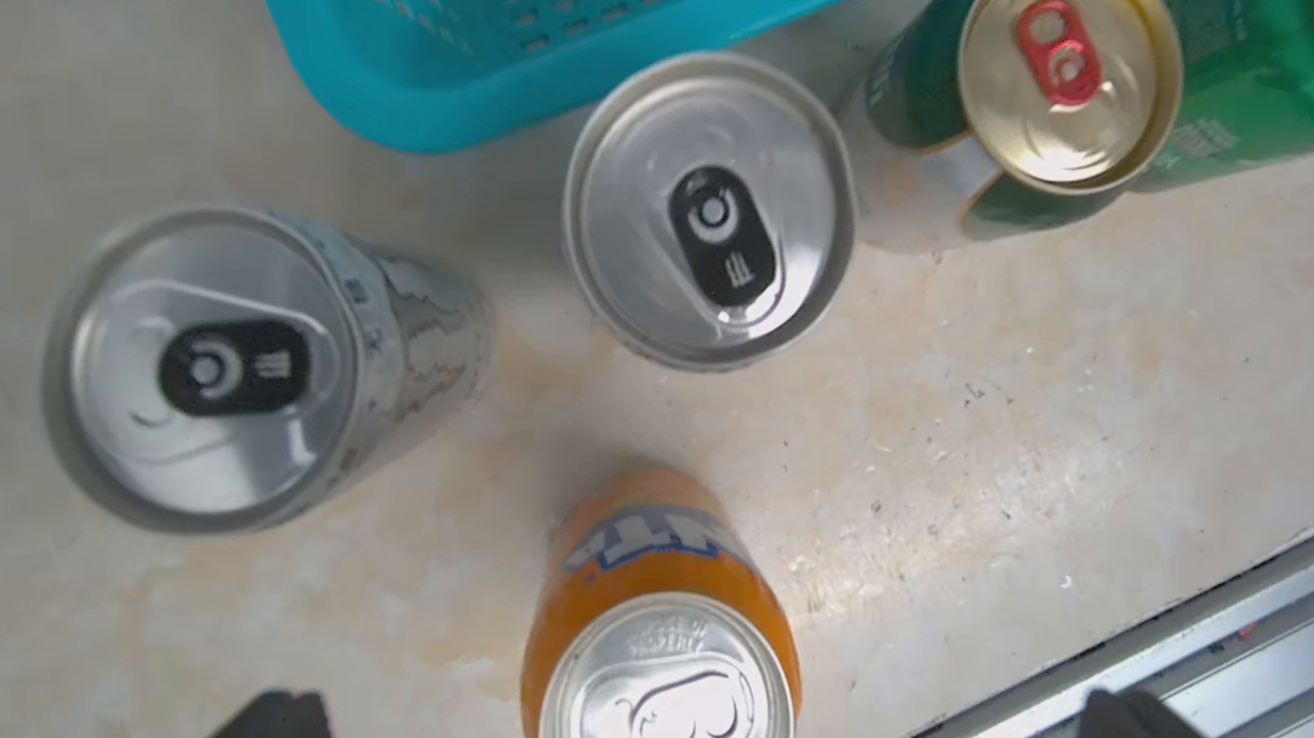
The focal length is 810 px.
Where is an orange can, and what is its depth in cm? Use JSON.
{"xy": [663, 686], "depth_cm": 16.9}
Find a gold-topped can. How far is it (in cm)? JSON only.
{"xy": [1010, 110], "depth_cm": 18.7}
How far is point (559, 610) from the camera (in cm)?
17.9
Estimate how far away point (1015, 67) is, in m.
0.19
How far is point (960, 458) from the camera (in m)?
0.29
